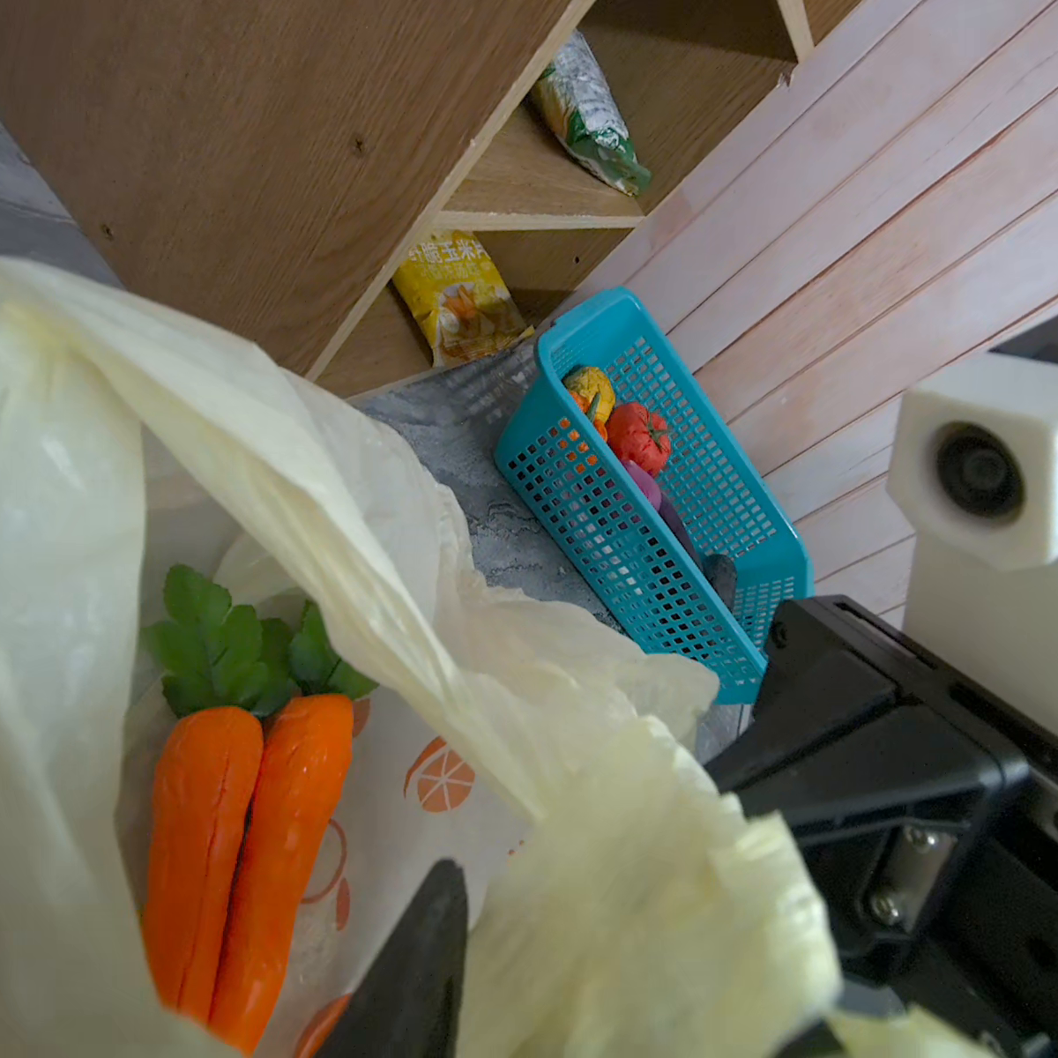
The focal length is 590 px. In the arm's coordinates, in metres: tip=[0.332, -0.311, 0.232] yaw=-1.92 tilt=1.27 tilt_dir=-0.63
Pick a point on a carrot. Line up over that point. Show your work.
Carrot: at (306, 755)
Where the gripper would land: (568, 889)
Gap right in the picture ≈ 0.002 m
Gap up in the picture ≈ 0.065 m
Picture right, in the arm's axes = (cos(yaw), sin(yaw)) = (cos(-1.92), sin(-1.92)) = (-0.342, -0.940)
Picture up, in the arm's axes = (-sin(yaw), cos(yaw)) = (0.940, -0.342)
Move = gap right × picture right + gap up × picture up = 0.002 × (-0.342, -0.940) + 0.065 × (0.940, -0.342) = (0.060, -0.024) m
Target = tip + move = (0.332, -0.311) + (0.060, -0.024) = (0.392, -0.335) m
Distance to move = √(0.060² + (-0.024)²) = 0.065 m
Lined up before moving (within 0.02 m)? 0.065 ≥ 0.02, so no
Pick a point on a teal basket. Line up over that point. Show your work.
Teal basket: at (559, 465)
Where the gripper would land: (568, 889)
Gap right in the picture ≈ 0.135 m
Gap up in the picture ≈ 0.316 m
Picture right, in the arm's axes = (cos(yaw), sin(yaw)) = (cos(-1.92), sin(-1.92)) = (-0.342, -0.940)
Picture up, in the arm's axes = (-sin(yaw), cos(yaw)) = (0.940, -0.342)
Move = gap right × picture right + gap up × picture up = 0.135 × (-0.342, -0.940) + 0.316 × (0.940, -0.342) = (0.251, -0.235) m
Target = tip + move = (0.332, -0.311) + (0.251, -0.235) = (0.583, -0.546) m
Distance to move = √(0.251² + (-0.235)²) = 0.344 m
Lined up before moving (within 0.02 m)? 0.344 ≥ 0.02, so no
